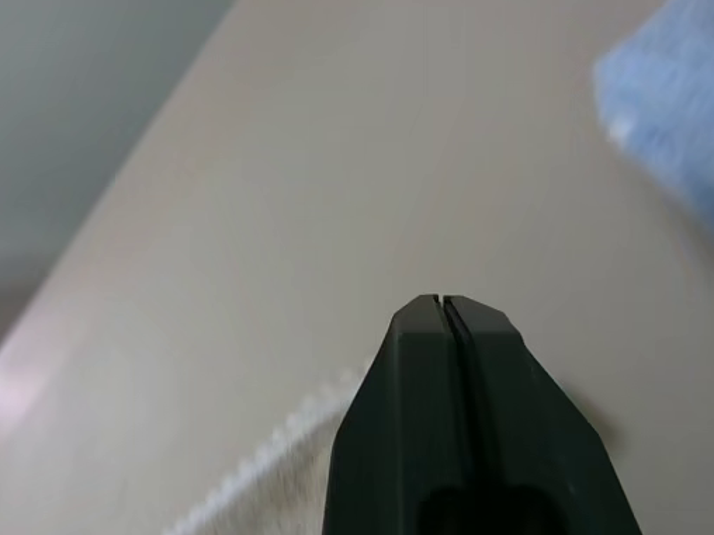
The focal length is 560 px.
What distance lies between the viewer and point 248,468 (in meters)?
0.231

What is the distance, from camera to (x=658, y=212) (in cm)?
14.3

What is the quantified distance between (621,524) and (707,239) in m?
0.100

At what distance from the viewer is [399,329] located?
0.078m

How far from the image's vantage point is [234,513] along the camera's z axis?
22.7 cm

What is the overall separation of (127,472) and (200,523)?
0.358ft

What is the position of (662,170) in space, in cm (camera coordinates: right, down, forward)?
(7.7, -2.5, 13.6)

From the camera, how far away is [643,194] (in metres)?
0.147

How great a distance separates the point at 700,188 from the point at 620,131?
30 millimetres

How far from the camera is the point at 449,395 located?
67mm

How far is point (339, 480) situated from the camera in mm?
62

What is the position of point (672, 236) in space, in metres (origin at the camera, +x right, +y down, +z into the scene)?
(0.081, -0.008, 0.138)

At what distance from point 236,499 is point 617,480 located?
19.8 centimetres

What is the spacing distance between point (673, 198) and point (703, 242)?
0.015m

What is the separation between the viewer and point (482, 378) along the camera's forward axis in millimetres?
68

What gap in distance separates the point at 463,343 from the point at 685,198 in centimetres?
9.3

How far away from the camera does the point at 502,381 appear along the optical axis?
67 mm

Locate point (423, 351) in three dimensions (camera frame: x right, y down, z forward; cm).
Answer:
(0.9, 1.1, 7.3)
